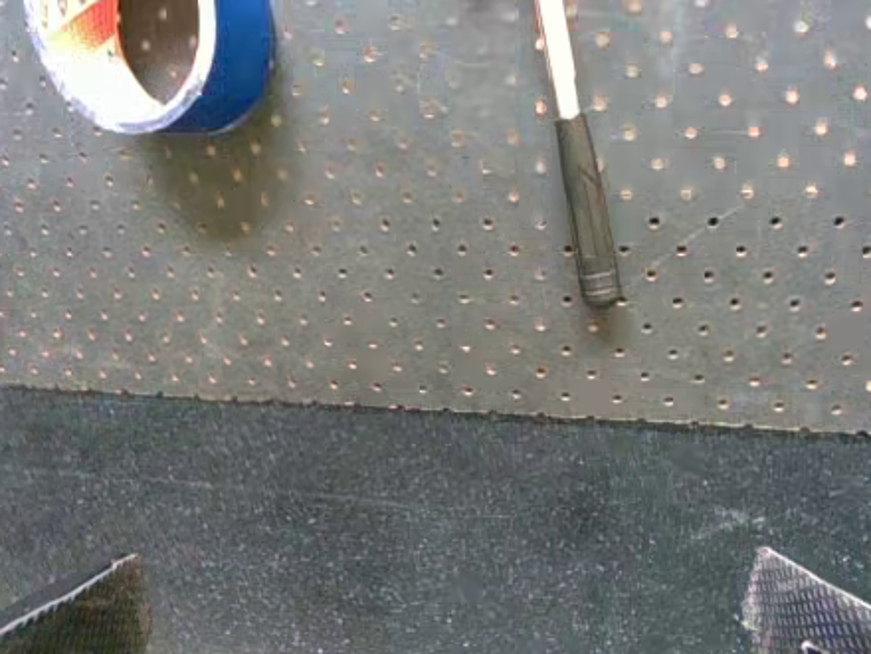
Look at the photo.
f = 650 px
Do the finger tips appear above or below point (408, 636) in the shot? Above.
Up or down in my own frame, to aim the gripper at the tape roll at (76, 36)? Up.
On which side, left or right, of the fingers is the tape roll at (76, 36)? Left.
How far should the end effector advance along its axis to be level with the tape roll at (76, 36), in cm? 24.7 cm.
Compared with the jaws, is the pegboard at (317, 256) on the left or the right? Left.
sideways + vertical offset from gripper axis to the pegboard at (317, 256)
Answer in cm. Left 7.4 cm and down 3.9 cm.
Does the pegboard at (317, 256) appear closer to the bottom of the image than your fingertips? No.
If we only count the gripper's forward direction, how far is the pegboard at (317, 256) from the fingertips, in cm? 25.3 cm.
